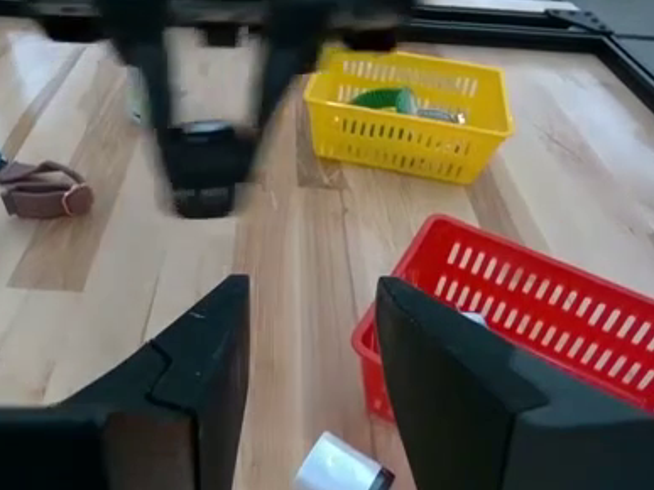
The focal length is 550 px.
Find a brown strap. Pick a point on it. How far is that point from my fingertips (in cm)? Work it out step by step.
Where the fingertips would meet: pixel (314, 297), depth ≈ 10.9 cm
Brown strap: pixel (38, 200), depth ≈ 36.2 cm
Ahead = object depth - fingertip depth = 36.2 - 10.9 = 25.3 cm
Right of the fingertips ≈ -15.8 cm
Down from the fingertips ≈ -2.1 cm
Straight-line distance = √(ahead² + right² + down²) = √(25.3² + (-15.8)² + (-2.1)²) = 29.9 cm
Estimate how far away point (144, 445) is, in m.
0.044
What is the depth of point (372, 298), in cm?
33.7
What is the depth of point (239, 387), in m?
0.087
